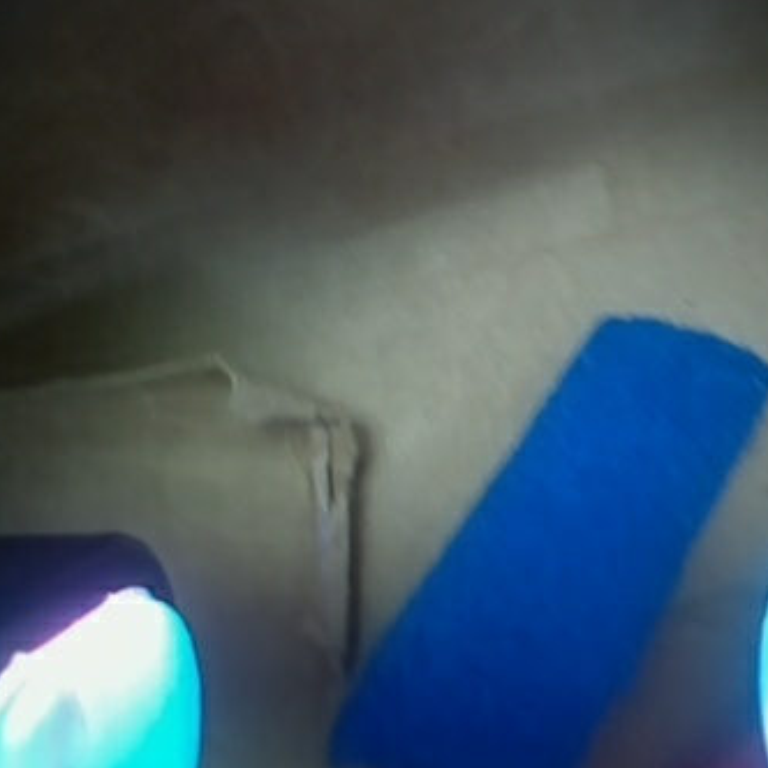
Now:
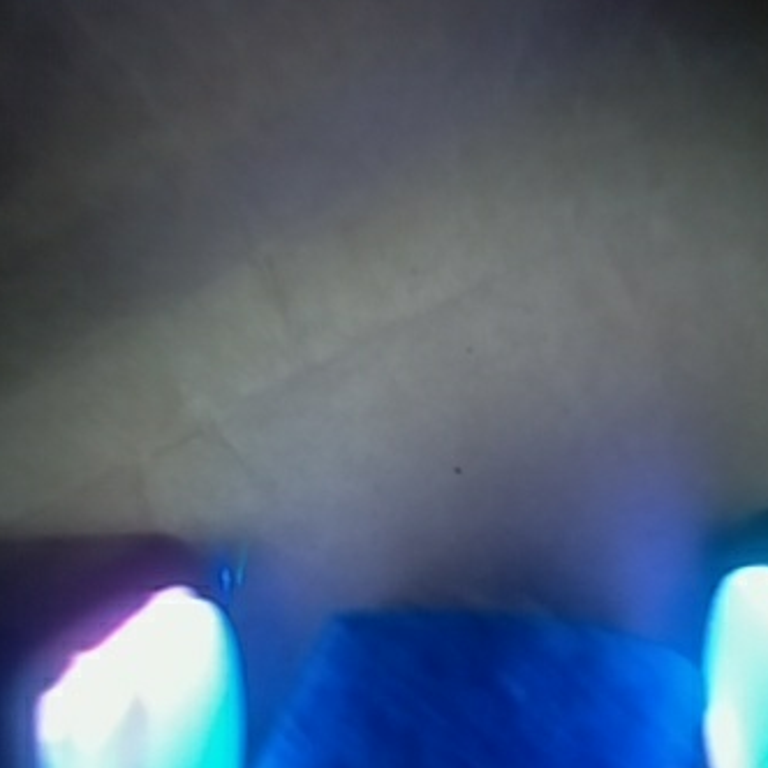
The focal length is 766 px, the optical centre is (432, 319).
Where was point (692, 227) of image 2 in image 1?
out of view
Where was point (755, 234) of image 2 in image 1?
out of view
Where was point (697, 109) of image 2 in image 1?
out of view
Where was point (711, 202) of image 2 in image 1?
out of view
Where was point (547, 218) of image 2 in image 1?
[751, 158]
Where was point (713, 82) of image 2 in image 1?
out of view
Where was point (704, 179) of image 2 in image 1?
out of view
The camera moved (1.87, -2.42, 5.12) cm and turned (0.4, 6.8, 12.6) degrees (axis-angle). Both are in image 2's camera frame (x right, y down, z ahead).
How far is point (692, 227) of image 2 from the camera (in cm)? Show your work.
Same point in image 1: out of view, so can't triangulate
Depth by eye ≈ 7.6 cm
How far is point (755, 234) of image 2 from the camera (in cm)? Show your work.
Same point in image 1: out of view, so can't triangulate
Depth by eye ≈ 7.6 cm
